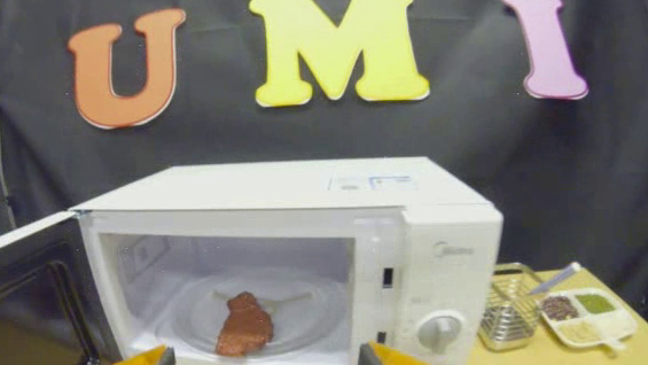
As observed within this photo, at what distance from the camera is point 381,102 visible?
2.344 ft

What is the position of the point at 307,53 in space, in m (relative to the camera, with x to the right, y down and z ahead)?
(-0.023, -0.298, 0.711)

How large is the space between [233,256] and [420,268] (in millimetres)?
429

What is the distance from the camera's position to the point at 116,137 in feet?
2.236

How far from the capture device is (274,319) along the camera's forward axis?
0.464 meters

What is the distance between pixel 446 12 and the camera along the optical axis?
0.669 m

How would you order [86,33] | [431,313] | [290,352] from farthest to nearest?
1. [86,33]
2. [290,352]
3. [431,313]

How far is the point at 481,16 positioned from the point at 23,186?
3.732ft

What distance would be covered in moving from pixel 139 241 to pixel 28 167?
51.6cm

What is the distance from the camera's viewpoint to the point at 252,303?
1.589 ft

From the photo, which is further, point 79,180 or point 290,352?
point 79,180

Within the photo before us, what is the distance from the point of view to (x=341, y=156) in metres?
0.741

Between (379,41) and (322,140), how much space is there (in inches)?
10.25

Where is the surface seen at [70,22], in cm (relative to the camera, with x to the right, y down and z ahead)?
(-54.3, -43.3, 61.3)

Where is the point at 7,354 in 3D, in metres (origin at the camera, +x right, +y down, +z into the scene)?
(-0.287, 0.182, 0.211)

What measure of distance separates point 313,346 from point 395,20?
681 millimetres

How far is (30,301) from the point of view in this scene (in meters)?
0.260

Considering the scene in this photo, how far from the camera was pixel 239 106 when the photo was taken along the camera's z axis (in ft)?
2.365

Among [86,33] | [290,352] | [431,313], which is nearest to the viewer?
[431,313]

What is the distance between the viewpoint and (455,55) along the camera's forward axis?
0.682 m

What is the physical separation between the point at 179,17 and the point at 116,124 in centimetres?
29.7

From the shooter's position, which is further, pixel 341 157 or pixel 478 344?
pixel 341 157

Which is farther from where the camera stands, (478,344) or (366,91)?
(366,91)
